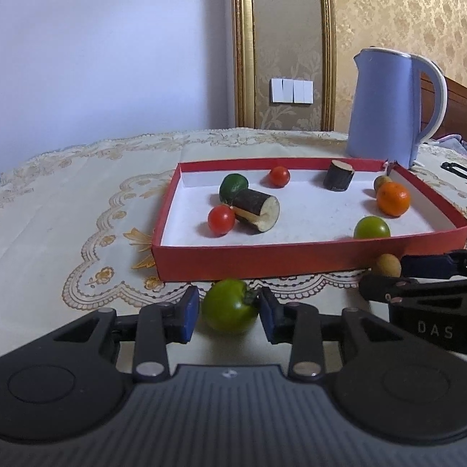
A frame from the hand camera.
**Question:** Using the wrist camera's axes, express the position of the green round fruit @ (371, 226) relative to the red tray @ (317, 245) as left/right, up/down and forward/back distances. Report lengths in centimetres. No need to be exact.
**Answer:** 6 to the right, then 1 up, then 2 forward

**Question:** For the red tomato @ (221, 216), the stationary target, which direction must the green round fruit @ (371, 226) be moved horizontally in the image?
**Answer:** left

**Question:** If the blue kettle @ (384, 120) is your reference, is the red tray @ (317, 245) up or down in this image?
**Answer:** down

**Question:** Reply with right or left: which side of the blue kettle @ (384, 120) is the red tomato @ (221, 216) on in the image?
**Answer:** left

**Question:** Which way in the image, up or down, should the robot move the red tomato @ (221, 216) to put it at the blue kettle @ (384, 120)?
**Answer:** up

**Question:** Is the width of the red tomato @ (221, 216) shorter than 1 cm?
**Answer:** nope

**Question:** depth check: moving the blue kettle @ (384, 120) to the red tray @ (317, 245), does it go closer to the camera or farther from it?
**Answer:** closer

